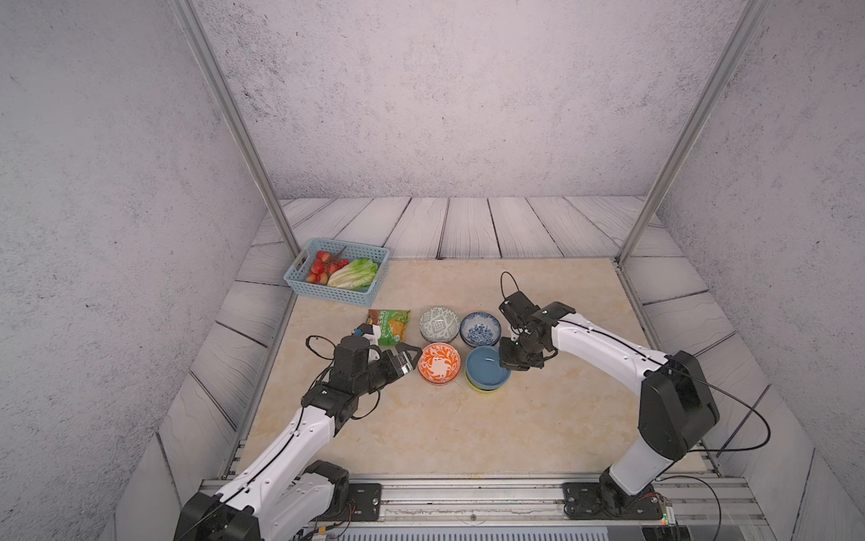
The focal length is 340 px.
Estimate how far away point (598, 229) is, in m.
1.175
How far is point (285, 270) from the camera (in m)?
1.102
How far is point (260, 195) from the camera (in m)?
1.031
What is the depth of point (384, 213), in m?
1.125
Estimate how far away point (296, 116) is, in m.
0.897
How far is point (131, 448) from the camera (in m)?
0.597
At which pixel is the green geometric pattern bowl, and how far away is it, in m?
(439, 325), 1.020 m
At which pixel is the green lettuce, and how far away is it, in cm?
(359, 275), 110.8 cm
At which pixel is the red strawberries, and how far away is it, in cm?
(325, 264), 116.7 cm
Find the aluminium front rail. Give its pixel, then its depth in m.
(474, 503), 0.757 m
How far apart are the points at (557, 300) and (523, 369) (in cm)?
41.3
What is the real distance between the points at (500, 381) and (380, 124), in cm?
74.5
